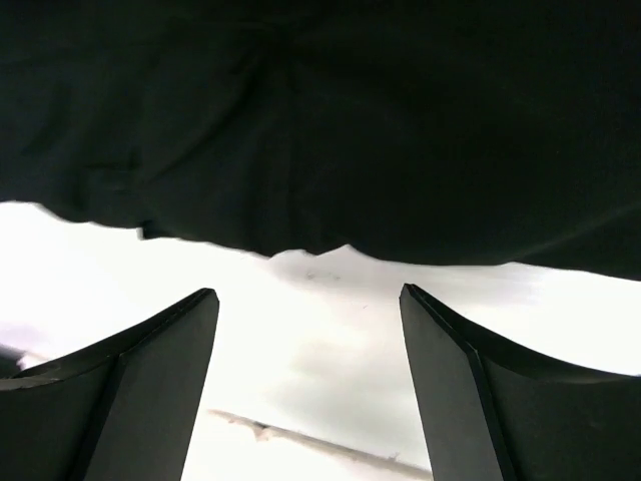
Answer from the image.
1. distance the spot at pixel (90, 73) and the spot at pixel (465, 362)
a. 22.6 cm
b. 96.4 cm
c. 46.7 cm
a.
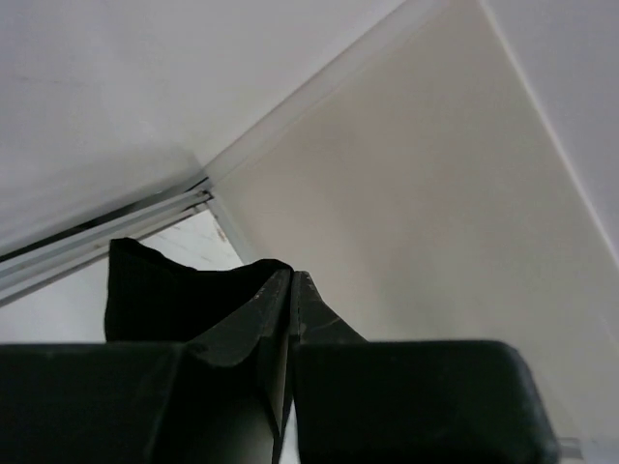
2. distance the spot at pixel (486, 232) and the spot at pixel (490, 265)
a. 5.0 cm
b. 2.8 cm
a.
